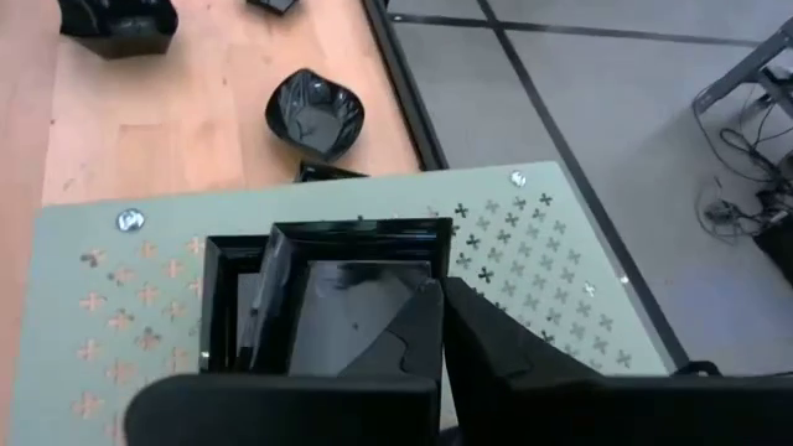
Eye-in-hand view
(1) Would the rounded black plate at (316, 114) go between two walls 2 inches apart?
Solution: Nope.
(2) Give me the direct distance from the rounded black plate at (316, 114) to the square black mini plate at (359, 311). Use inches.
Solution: About 10.8 inches.
